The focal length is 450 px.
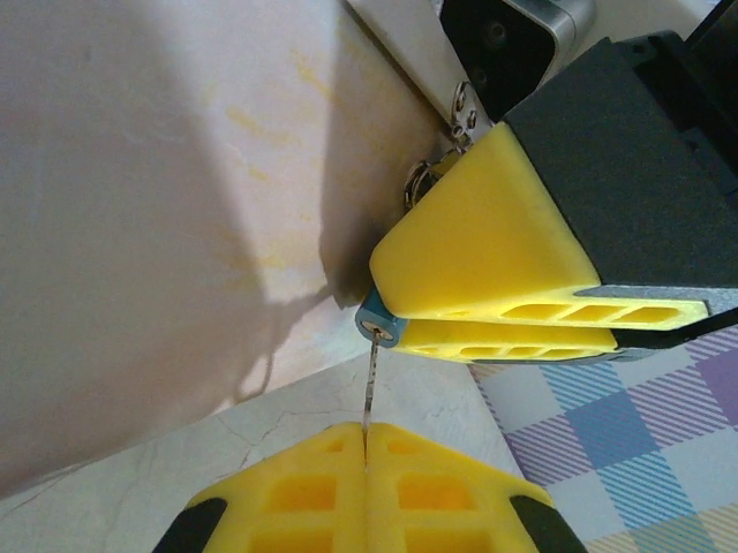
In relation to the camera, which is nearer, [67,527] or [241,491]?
[241,491]

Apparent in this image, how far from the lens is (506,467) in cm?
55.9

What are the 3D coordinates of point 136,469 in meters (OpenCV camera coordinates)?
(-0.089, 0.075, 0.177)

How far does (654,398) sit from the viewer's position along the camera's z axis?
0.599 meters

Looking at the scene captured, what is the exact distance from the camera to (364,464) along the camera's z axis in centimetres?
7.3

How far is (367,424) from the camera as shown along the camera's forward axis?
8.9 centimetres

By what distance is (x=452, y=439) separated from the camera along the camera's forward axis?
1.496 ft

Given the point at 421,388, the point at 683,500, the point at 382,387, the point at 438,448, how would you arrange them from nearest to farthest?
the point at 438,448 < the point at 382,387 < the point at 421,388 < the point at 683,500

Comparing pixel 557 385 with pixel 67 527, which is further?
pixel 557 385

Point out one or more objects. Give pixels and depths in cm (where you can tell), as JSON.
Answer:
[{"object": "key", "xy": [369, 386]}, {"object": "riveted clasp", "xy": [465, 110]}, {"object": "padlock", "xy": [378, 327], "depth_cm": 10.5}]

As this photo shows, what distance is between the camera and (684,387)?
22.94 inches

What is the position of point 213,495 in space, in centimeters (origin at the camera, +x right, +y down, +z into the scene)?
(-2.1, 3.2, 6.5)

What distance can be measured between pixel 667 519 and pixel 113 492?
70.4 centimetres

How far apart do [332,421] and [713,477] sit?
565 millimetres

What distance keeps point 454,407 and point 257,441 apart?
1.046 ft

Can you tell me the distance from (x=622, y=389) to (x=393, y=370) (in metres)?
0.388

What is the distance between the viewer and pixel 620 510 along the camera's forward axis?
2.038 feet

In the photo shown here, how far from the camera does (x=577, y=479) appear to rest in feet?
2.110
